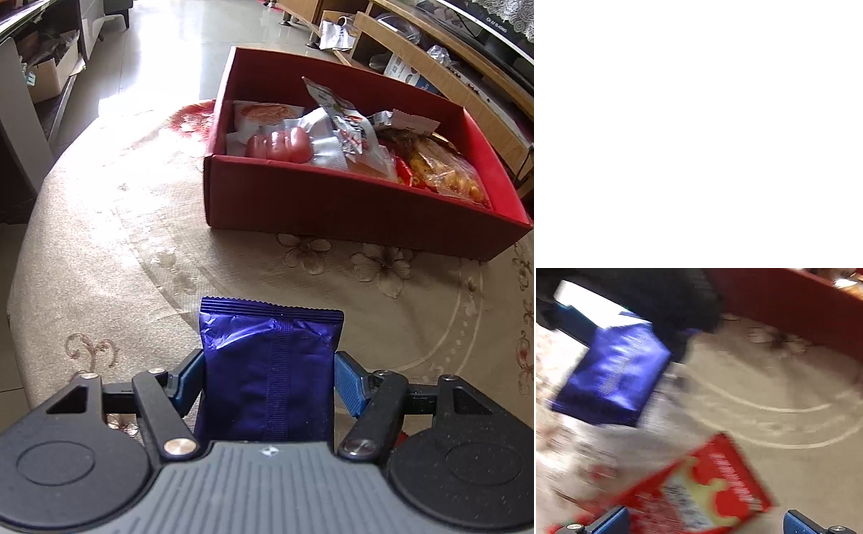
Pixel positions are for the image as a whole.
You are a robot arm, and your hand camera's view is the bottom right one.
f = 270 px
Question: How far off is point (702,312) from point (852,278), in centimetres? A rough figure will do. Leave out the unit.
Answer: 27

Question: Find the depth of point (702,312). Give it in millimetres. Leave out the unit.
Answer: 121

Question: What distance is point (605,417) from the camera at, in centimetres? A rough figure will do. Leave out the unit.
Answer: 15

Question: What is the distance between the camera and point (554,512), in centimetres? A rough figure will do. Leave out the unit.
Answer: 14

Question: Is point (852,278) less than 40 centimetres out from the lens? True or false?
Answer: true

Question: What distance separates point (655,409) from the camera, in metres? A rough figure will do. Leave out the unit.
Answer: 0.19

